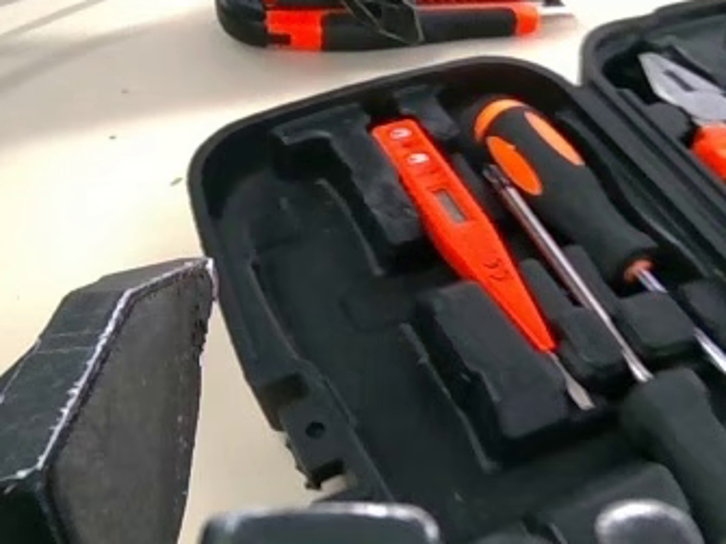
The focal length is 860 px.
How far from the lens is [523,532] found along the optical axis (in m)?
0.207

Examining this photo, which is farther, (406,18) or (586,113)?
(406,18)

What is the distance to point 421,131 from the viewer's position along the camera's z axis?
29.2cm

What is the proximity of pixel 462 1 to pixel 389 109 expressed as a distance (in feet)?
0.297

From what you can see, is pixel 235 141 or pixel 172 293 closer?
pixel 172 293

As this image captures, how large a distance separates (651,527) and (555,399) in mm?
177

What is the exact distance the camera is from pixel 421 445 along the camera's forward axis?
0.228 m

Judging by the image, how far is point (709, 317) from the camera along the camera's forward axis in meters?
0.238

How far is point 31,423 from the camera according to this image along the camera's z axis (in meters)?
0.063

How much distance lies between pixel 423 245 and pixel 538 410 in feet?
0.225

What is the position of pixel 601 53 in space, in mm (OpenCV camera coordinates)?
(90, -83, 321)

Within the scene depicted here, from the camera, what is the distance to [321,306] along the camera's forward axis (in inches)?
10.25

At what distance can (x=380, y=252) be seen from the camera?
0.885 feet

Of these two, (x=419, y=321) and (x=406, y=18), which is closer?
(x=419, y=321)

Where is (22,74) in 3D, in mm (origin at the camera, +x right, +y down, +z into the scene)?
(-134, -78, 351)

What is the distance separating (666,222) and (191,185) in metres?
0.144

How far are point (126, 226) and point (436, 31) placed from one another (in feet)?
0.499

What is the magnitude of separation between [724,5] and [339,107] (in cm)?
16.4

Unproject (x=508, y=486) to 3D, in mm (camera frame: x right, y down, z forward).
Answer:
(37, 54, 219)

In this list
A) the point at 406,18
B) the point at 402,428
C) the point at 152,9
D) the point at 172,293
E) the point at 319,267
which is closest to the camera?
the point at 172,293

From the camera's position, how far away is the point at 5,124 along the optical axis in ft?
1.084

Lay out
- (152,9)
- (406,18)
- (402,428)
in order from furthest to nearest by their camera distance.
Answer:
(152,9) → (406,18) → (402,428)

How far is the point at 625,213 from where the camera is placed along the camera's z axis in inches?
10.65
